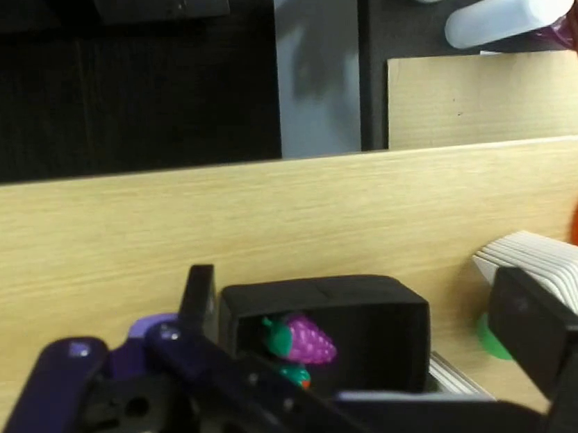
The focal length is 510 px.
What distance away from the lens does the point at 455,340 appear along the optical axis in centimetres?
51.3

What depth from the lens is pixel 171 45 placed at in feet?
3.651

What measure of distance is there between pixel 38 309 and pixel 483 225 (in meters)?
0.407

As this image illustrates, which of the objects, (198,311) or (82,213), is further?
(82,213)

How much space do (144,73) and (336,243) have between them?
81.4 centimetres

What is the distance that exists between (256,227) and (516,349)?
312 mm

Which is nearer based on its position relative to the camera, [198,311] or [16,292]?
[198,311]

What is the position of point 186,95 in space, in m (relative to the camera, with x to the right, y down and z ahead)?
(-0.231, -0.273, 1.140)

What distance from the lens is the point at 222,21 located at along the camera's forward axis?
112.9cm

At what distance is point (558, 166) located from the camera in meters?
0.506

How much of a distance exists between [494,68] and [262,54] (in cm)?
59.1

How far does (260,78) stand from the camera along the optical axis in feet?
3.841

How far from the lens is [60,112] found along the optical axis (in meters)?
1.082

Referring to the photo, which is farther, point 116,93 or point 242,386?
point 116,93

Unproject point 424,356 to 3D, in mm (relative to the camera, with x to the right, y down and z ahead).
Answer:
(115, 120, 442)

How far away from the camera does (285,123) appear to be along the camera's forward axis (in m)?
1.149

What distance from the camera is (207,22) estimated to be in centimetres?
112.2

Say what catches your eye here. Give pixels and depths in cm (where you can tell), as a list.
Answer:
- grapes [312, 340]: 41.9 cm
- strawberry [296, 374]
